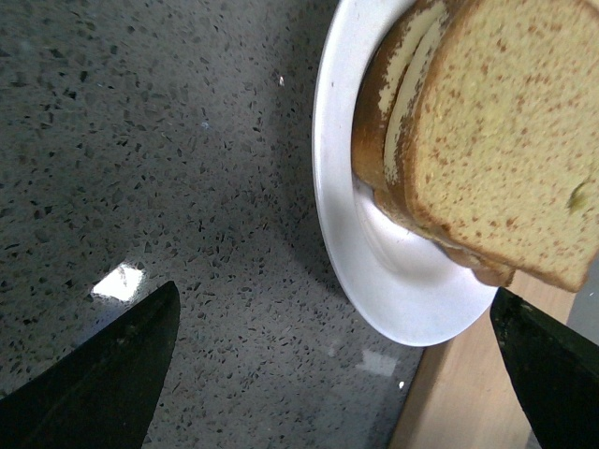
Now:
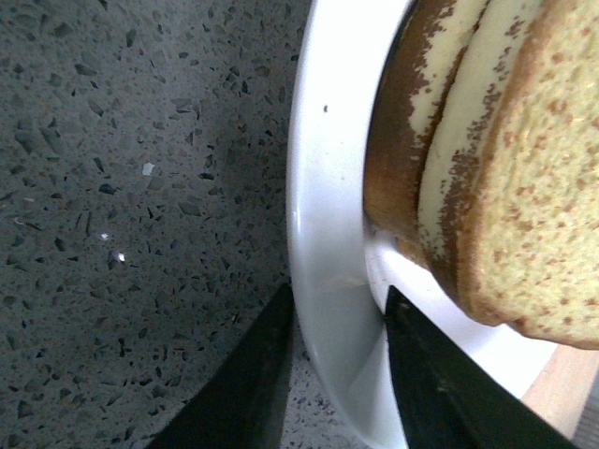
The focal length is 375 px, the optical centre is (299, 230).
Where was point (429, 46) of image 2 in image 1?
[389, 63]
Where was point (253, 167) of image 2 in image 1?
[283, 129]
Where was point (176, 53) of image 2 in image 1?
[247, 57]
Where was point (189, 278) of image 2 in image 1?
[241, 191]
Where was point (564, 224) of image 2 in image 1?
[467, 164]
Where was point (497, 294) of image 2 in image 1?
[429, 204]
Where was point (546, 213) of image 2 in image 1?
[454, 155]
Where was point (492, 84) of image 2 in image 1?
[419, 79]
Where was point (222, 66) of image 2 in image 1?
[270, 67]
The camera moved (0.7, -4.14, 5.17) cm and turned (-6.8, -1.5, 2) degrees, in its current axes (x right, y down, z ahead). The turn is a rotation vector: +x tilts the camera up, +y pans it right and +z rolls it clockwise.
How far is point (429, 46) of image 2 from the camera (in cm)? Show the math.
Match in image 1: (389, 63)
Lens distortion: small
With the camera's turn undone = (389, 63) rotated by (6.8, 1.5, -2) degrees = (398, 1)
Shift in y = 1 − 46 = -45 px
Pixels from centre = 1 − 230 = -229 px
Depth = (focal length × move down − pixels from centre × move ahead) / shift = (375 × (-4.14) − (-229) × 5.17) / (-45) = (-1552.5 − (-1183.93)) / (-45) = -368.57 / (-45) = 8.2 cm
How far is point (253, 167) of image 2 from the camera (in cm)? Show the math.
Match in image 1: (283, 129)
Lens distortion: small
With the camera's turn undone = (283, 129) rotated by (6.8, 1.5, -2) degrees = (288, 80)
Shift in y = 80 − 167 = -87 px
Pixels from centre = 80 − 230 = -150 px
Depth = (focal length × move down − pixels from centre × move ahead) / shift = (375 × (-4.14) − (-150) × 5.17) / (-87) = (-1552.5 − (-775.5)) / (-87) = -777 / (-87) = 8.9 cm
